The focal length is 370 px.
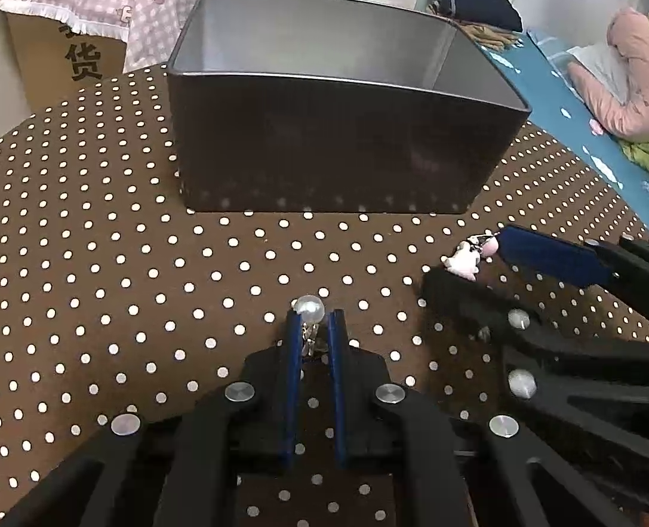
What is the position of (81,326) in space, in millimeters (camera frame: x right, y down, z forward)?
(-92, 26, 117)

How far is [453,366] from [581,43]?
1973mm

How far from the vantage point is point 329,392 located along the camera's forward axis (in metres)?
0.125

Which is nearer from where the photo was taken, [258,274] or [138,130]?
[258,274]

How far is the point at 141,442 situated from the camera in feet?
0.209

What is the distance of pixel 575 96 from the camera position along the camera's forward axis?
3.436 feet

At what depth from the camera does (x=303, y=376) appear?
4.99 inches

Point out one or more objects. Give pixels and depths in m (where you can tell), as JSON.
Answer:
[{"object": "open dark metal box", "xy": [333, 127], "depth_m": 0.125}, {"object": "pearl earring", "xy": [307, 308]}, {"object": "brown polka-dot cloth", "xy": [47, 277], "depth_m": 0.123}, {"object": "cardboard box", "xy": [47, 62], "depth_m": 0.604}]

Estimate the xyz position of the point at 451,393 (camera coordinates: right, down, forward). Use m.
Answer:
(0.049, 0.051, 0.132)

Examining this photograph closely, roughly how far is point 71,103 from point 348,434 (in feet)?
0.781

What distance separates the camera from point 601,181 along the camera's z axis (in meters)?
0.239

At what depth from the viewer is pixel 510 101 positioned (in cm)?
13.9

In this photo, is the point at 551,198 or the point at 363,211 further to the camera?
the point at 551,198

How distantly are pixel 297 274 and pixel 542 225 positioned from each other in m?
0.150

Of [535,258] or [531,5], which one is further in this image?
[531,5]

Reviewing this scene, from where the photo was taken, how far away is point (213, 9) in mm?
149

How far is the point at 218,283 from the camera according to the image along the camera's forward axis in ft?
0.457

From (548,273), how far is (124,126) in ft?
0.782
